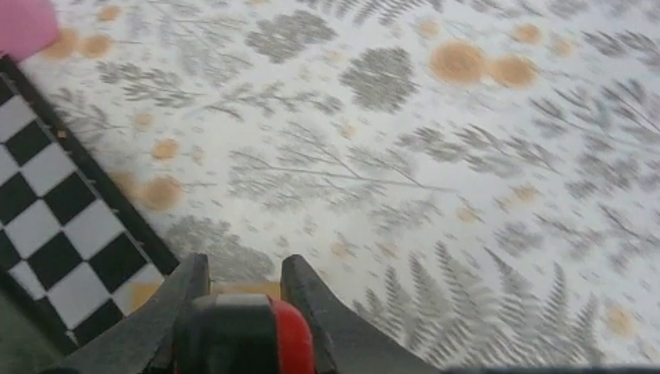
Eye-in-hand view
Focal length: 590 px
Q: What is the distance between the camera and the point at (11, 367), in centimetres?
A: approximately 19.3cm
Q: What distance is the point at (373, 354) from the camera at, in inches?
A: approximately 3.3in
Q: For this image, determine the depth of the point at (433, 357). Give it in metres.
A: approximately 0.375m
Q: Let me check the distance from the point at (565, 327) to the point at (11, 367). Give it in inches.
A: approximately 12.4in
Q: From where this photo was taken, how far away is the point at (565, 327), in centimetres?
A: approximately 37.7cm
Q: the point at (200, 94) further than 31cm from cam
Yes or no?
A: yes
